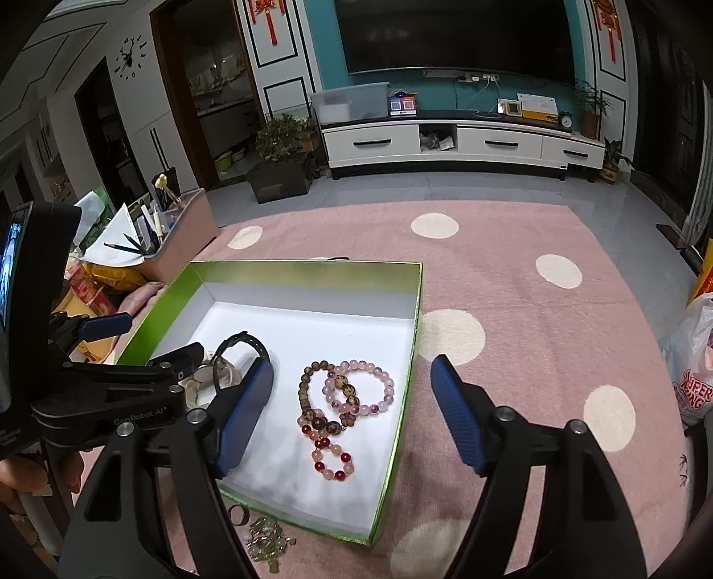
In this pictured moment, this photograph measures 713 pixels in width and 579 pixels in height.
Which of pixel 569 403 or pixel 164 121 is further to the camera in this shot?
pixel 164 121

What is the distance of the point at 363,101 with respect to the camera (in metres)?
1.37

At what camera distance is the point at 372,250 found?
370mm

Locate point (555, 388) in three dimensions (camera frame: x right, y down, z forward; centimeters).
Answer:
(18.0, 8.8, 18.2)

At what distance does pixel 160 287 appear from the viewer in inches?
15.82

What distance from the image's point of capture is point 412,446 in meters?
0.18

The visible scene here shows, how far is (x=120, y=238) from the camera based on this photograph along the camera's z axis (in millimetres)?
389

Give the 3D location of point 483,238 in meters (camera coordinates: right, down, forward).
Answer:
(0.183, -0.071, 0.350)

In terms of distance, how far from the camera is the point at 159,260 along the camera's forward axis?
37.3 centimetres

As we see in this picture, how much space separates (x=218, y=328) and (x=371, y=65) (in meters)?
1.86

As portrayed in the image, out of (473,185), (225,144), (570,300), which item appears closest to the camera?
(570,300)

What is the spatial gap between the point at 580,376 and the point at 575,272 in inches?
6.21

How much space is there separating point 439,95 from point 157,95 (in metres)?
2.42

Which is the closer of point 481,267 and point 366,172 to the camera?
point 481,267

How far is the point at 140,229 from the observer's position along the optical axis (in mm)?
385

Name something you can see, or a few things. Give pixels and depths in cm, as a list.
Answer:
- pink dotted cloth [535,334]: 22.7 cm

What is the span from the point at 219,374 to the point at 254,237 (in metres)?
0.29

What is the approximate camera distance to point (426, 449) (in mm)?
177
